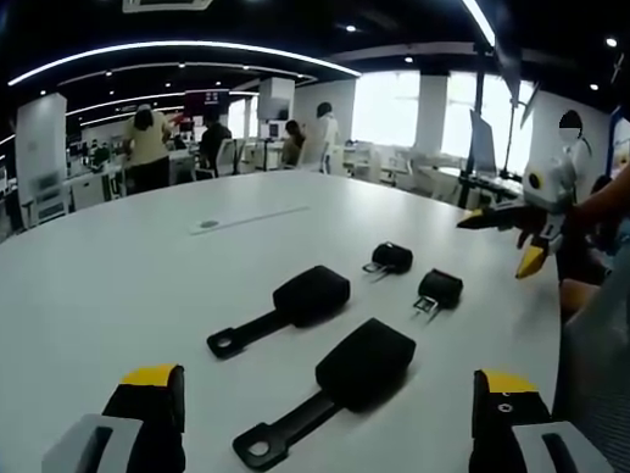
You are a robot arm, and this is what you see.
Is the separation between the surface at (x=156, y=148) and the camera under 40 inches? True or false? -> False.
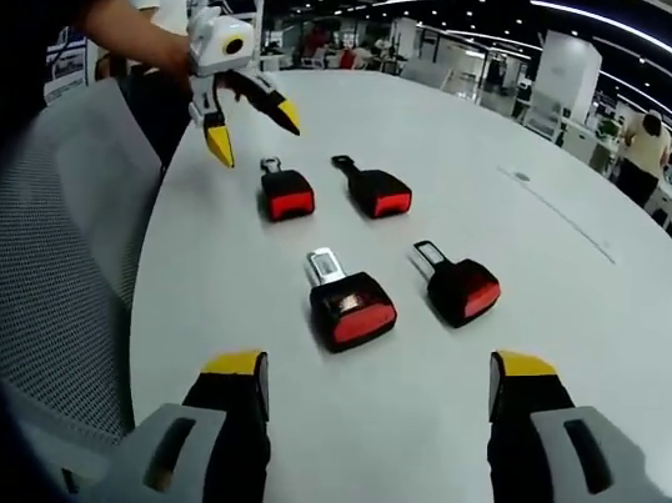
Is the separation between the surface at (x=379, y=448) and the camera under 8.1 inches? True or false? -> True.
